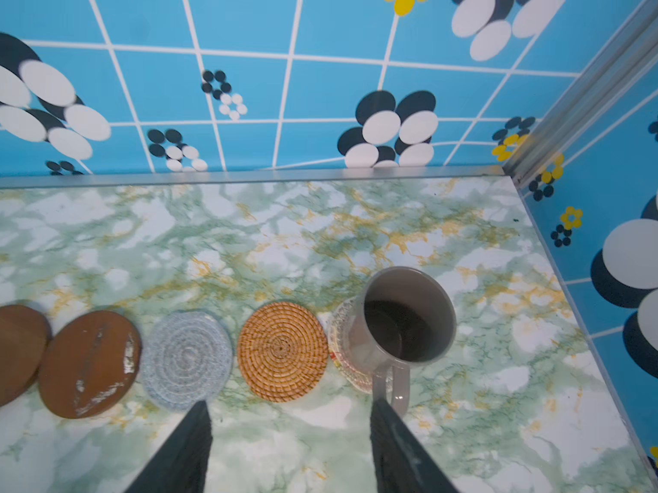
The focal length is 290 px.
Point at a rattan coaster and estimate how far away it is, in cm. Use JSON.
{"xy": [282, 341], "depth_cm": 34.5}
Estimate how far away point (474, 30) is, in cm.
32.9
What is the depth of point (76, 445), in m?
0.301
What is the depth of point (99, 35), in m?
0.319
